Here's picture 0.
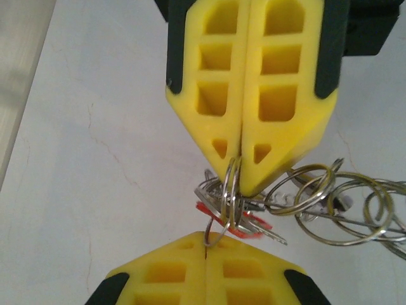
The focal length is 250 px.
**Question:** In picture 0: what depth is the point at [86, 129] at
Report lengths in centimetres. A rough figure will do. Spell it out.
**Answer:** Forty-four centimetres

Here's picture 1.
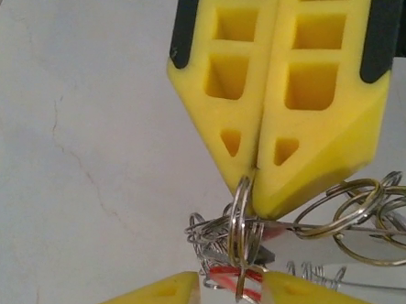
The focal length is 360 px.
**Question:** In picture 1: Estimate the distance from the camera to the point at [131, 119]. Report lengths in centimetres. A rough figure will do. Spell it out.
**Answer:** Forty centimetres

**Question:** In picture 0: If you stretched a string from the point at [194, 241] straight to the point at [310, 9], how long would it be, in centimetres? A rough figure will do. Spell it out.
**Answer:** Eight centimetres

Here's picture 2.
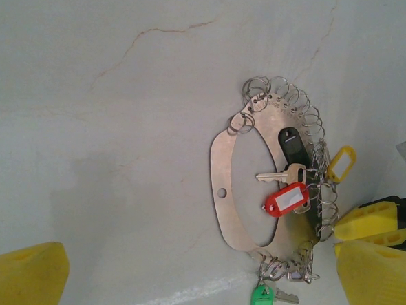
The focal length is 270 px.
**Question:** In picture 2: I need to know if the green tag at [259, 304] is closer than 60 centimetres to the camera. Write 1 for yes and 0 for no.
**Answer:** 1

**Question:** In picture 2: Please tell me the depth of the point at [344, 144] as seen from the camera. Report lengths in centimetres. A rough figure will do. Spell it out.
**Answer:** Thirty centimetres

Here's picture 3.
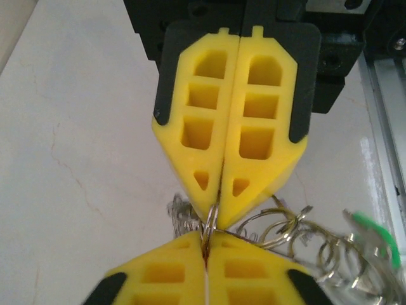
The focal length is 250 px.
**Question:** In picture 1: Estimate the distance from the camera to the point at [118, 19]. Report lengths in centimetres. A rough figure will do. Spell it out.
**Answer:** Forty-eight centimetres

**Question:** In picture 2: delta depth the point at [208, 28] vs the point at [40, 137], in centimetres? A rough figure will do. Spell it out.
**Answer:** Five centimetres

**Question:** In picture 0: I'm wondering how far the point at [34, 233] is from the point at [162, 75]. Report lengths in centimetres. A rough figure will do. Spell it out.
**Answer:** Thirty-four centimetres

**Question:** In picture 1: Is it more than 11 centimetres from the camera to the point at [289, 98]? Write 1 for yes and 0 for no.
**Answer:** 0

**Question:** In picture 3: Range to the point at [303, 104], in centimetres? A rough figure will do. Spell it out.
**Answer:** Eight centimetres

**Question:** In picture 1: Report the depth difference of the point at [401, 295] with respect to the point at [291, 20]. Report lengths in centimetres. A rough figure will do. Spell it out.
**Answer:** Fifteen centimetres

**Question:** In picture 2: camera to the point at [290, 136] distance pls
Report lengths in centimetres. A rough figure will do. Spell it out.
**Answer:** Twenty-seven centimetres

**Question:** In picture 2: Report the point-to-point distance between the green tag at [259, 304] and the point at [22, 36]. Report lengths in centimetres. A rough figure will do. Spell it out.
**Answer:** Thirty centimetres

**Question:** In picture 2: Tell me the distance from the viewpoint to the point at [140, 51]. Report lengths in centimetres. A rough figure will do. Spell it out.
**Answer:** Twenty-two centimetres

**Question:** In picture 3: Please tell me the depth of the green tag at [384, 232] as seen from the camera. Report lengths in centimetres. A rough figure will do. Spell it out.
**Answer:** Twenty-four centimetres

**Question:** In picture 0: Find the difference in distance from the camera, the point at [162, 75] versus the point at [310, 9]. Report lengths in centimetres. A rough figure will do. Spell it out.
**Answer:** Thirty-three centimetres

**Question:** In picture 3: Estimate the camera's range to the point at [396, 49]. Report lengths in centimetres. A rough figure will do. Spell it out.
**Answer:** Thirty-one centimetres

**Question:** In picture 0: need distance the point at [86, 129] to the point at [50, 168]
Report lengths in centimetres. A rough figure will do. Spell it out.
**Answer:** Ten centimetres

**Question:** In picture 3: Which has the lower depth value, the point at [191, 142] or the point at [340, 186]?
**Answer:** The point at [191, 142]

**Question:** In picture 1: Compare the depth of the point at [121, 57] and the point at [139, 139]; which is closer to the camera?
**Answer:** The point at [139, 139]

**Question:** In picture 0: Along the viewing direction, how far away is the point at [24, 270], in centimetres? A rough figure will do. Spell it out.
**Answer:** Forty-one centimetres

